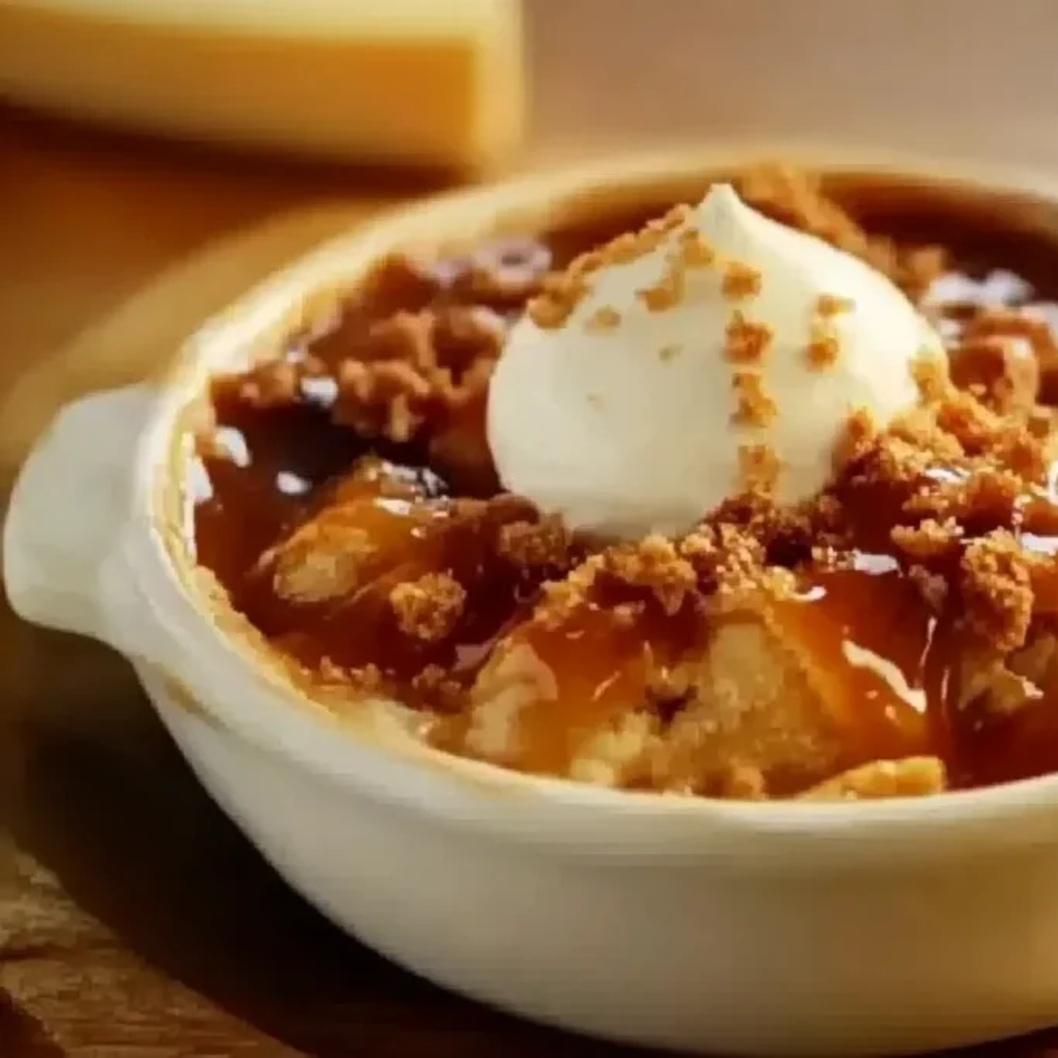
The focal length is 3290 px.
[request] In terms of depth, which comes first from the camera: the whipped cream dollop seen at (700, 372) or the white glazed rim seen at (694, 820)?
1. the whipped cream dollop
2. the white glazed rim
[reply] 2
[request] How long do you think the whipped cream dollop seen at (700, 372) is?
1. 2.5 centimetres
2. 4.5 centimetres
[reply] 2
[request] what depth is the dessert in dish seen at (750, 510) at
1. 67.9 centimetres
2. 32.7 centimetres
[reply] 2
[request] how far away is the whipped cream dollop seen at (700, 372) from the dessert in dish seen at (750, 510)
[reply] 1.8 centimetres
